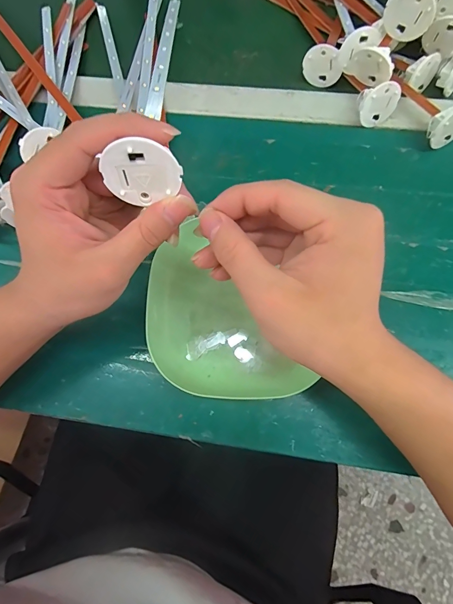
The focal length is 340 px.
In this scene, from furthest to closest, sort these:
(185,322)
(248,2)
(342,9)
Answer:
(248,2)
(342,9)
(185,322)

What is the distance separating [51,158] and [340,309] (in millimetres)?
150

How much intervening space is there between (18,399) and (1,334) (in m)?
0.094

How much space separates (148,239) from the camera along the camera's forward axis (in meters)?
0.182

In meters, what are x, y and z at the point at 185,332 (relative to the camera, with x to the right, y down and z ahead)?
(-0.032, 0.024, 0.275)

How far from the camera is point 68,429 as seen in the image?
19.28 inches

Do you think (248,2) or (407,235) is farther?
(248,2)

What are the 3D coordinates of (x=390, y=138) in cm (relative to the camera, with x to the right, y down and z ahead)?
(15.5, -15.5, 32.3)

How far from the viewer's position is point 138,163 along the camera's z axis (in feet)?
0.532

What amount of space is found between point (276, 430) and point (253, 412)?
0.022 meters

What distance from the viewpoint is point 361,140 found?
32.4 centimetres

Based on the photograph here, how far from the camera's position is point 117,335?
287 mm

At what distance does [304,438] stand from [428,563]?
908 mm

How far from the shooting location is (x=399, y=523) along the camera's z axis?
2.878ft

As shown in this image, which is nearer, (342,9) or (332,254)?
(332,254)

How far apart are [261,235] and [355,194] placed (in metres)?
0.157

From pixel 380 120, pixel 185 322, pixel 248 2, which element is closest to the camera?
pixel 185 322

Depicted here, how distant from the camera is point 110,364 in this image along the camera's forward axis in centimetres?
28.3

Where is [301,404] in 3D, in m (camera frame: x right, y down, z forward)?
(0.057, 0.078, 0.263)

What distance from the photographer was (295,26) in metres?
0.381

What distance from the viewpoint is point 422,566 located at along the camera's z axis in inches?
33.22

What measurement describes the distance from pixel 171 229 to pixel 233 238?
40 millimetres

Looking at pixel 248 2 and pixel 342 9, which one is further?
pixel 248 2
